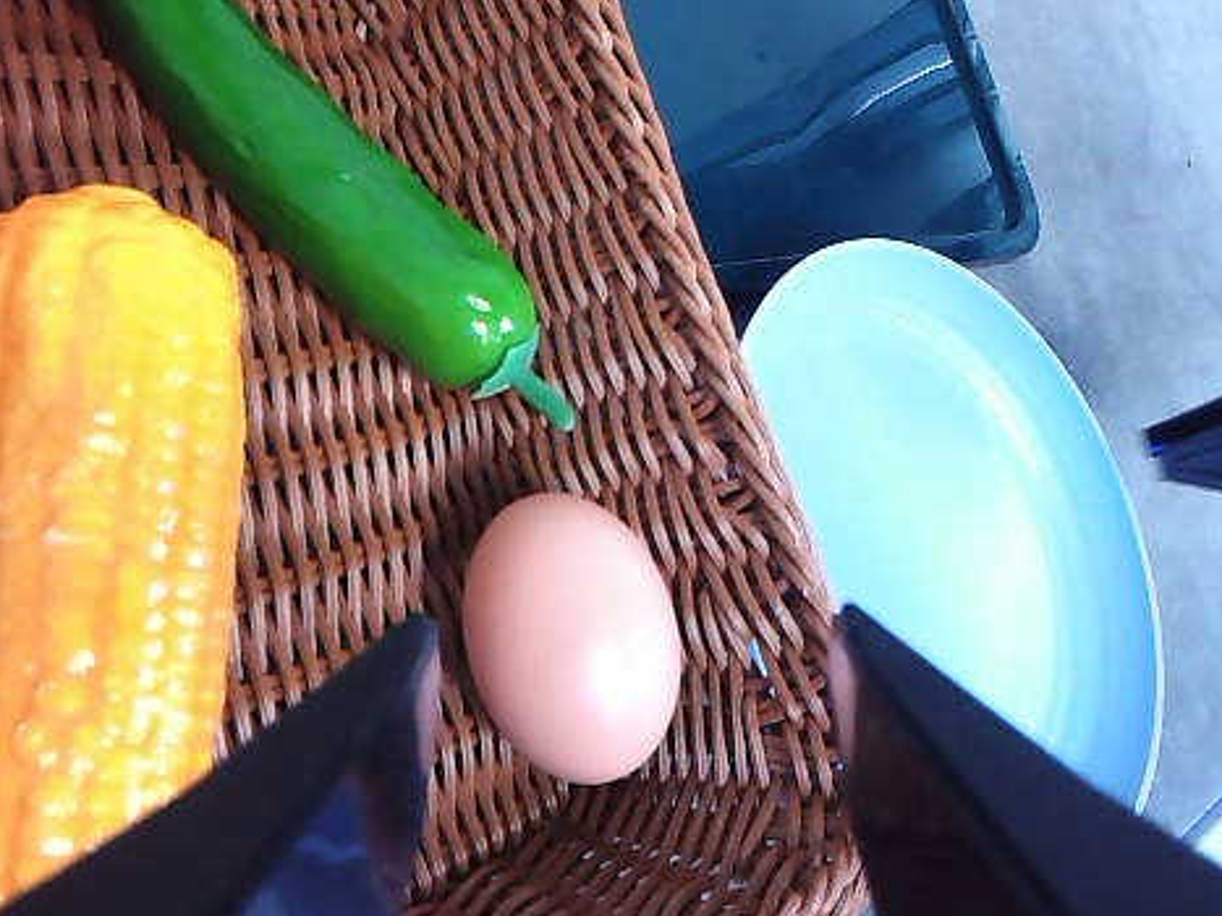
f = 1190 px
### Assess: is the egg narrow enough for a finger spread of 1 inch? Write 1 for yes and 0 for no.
0

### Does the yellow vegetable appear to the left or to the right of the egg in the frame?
left

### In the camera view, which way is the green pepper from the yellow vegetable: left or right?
right

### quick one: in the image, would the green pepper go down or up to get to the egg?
down

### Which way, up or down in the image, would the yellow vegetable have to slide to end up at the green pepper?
up

